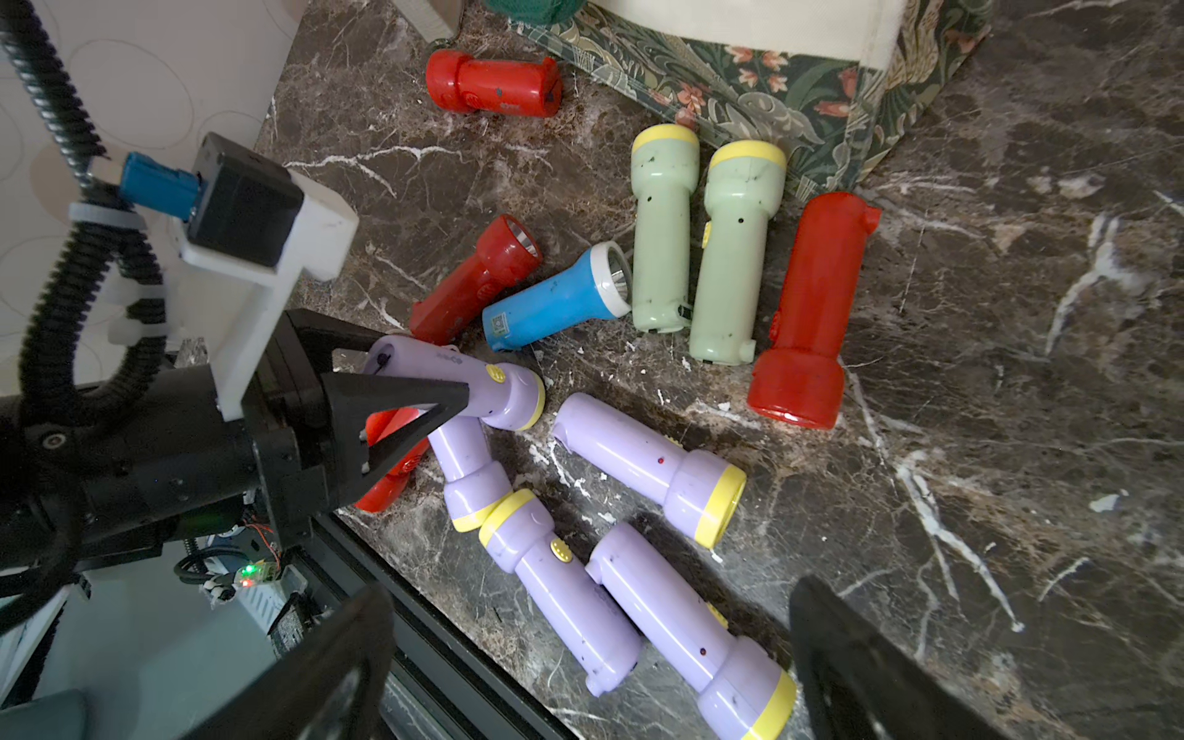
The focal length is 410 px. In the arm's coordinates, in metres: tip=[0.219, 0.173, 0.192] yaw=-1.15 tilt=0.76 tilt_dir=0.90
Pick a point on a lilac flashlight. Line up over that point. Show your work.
Lilac flashlight: at (692, 481)
Going straight down, the gripper lands at: (697, 520)
Offset right in the picture ≈ -0.003 m
Offset up in the picture ≈ 0.019 m
Picture right, in the arm's axes = (cos(yaw), sin(yaw)) = (cos(-1.15), sin(-1.15)) = (0.408, -0.913)
Picture up, in the arm's axes = (-sin(yaw), cos(yaw)) = (0.913, 0.408)
Move = offset right × picture right + offset up × picture up = -0.003 × (0.408, -0.913) + 0.019 × (0.913, 0.408) = (0.016, 0.010) m
Goal = tip + move = (0.219, 0.173) + (0.016, 0.010) = (0.235, 0.183) m
Length of the move = √(0.016² + 0.010²) = 0.019 m
Lined up to begin with (within 0.02 m)? 0.019 < 0.02, so yes
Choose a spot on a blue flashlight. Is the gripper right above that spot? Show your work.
Blue flashlight: at (586, 294)
Going straight down, the gripper lands at: (697, 520)
Offset right in the picture ≈ -0.066 m
Offset up in the picture ≈ 0.128 m
Picture right, in the arm's axes = (cos(yaw), sin(yaw)) = (cos(-1.15), sin(-1.15)) = (0.408, -0.913)
Picture up, in the arm's axes = (-sin(yaw), cos(yaw)) = (0.913, 0.408)
Move = offset right × picture right + offset up × picture up = -0.066 × (0.408, -0.913) + 0.128 × (0.913, 0.408) = (0.090, 0.112) m
Goal = tip + move = (0.219, 0.173) + (0.090, 0.112) = (0.309, 0.285) m
Length of the move = √(0.090² + 0.112²) = 0.144 m
Lined up (within 0.02 m)? 0.144 ≥ 0.02, so no
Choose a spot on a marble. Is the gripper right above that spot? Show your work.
Marble: at (984, 510)
Going straight down, the gripper lands at: (697, 520)
Offset right in the picture ≈ 0.136 m
Offset up in the picture ≈ 0.007 m
Picture right, in the arm's axes = (cos(yaw), sin(yaw)) = (cos(-1.15), sin(-1.15)) = (0.408, -0.913)
Picture up, in the arm's axes = (-sin(yaw), cos(yaw)) = (0.913, 0.408)
Move = offset right × picture right + offset up × picture up = 0.136 × (0.408, -0.913) + 0.007 × (0.913, 0.408) = (0.062, -0.121) m
Goal = tip + move = (0.219, 0.173) + (0.062, -0.121) = (0.281, 0.052) m
Length of the move = √(0.062² + (-0.121)²) = 0.136 m
Lined up (within 0.02 m)? 0.136 ≥ 0.02, so no
